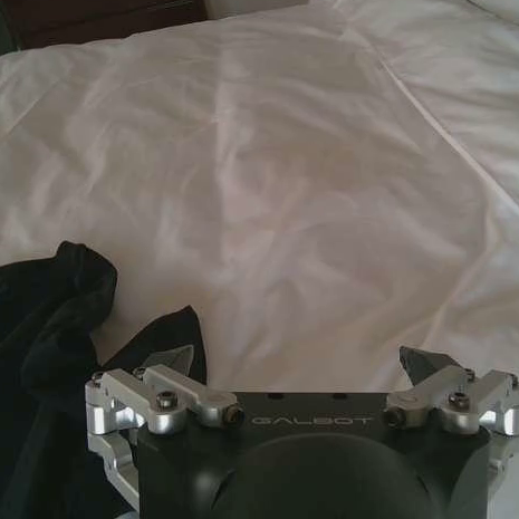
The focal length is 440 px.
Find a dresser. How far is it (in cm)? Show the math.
Location: (47, 13)
Opposite edges: (5, 15), (205, 15)
Apparent span = 205 − 5 = 200 px
True span ≈ 114.6 cm
Distance = focal length × true span / apparent span = 440 × 114.6 / 200 = 252.1 cm
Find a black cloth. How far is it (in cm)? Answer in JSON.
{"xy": [9, 352], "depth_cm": 36.8}
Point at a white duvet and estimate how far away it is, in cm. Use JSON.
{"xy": [368, 170], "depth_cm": 50.3}
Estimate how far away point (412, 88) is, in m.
0.631
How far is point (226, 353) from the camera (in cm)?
35.4
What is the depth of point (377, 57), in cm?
77.0
